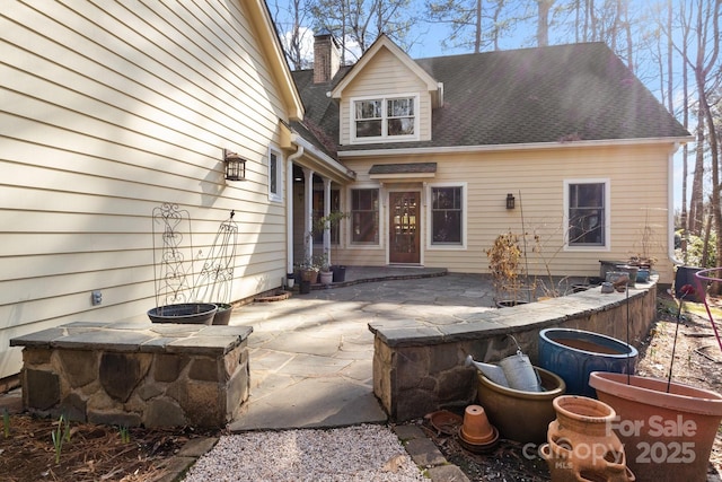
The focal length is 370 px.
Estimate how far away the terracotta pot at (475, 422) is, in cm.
197.0
